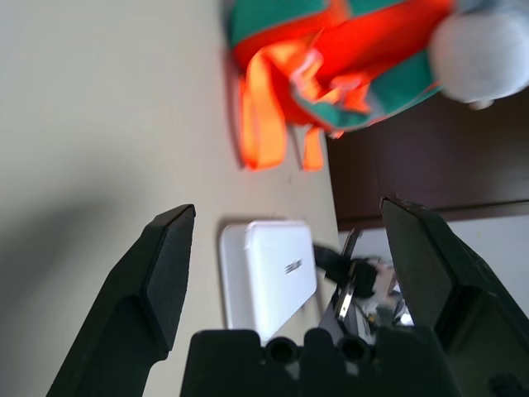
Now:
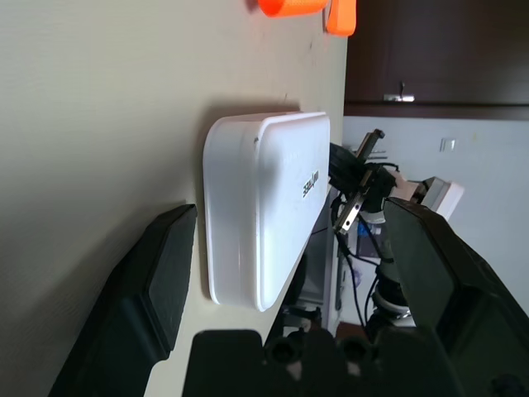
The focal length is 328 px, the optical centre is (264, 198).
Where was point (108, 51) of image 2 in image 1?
[176, 198]
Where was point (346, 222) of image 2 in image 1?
[343, 308]
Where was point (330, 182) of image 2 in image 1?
[326, 275]
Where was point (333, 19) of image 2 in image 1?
[305, 161]
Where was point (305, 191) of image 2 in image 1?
[288, 270]
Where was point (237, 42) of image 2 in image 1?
[234, 186]
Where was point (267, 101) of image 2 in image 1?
[259, 217]
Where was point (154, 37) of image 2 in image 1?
[193, 190]
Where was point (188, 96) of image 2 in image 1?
[209, 215]
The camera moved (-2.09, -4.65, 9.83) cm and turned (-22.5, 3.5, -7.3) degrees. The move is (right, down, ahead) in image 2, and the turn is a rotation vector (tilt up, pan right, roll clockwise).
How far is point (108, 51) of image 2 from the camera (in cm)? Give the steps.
Match in image 1: (176, 198)
Lens distortion: small
With the camera's turn undone = (176, 198) rotated by (22.5, -3.5, 7.3) degrees = (155, 47)
Disparity in x = 155 - 108 = 47 px
Pixels from centre = 155 - 264 = -109 px
Depth = (focal length * move right - pixels from centre * move ahead) / disparity = (328 * (-2.09) - (-109) * 9.83) / 47 = (-685.52 - (-1071.47)) / 47 = 385.95 / 47 = 8.2 cm
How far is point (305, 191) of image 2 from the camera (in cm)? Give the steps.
Match in image 1: (288, 270)
Lens distortion: small
With the camera's turn undone = (288, 270) rotated by (22.5, -3.5, 7.3) degrees = (267, 141)
Disparity in y = 141 - 191 = -50 px
Pixels from centre = 141 - 198 = -57 px
Depth = (focal length * move down - pixels from centre * move ahead) / disparity = (328 * (-4.65) - (-57) * 9.83) / (-50) = (-1525.2 - (-560.31)) / (-50) = -964.89 / (-50) = 19.3 cm
